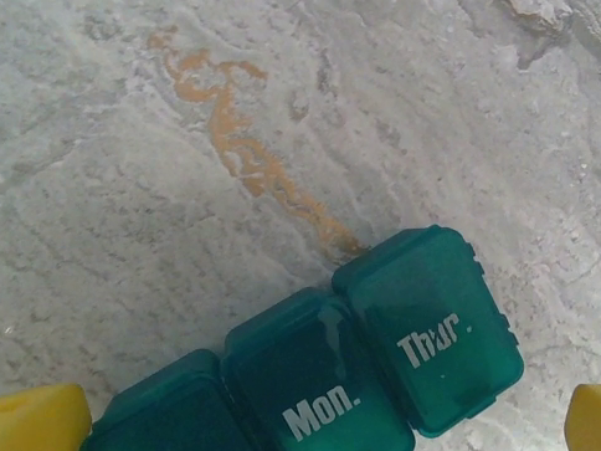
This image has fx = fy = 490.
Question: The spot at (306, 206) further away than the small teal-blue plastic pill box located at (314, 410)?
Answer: Yes.

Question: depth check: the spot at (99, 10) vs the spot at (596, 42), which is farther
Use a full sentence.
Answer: Of the spot at (99, 10) and the spot at (596, 42), the more remote from the camera is the spot at (596, 42).

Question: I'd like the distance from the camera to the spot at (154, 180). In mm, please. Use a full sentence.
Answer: The spot at (154, 180) appears at a camera distance of 113 mm.

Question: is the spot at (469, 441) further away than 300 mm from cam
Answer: No.

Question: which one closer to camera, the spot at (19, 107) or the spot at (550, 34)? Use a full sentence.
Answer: Of the spot at (550, 34) and the spot at (19, 107), the one nearer the lens is the spot at (19, 107).

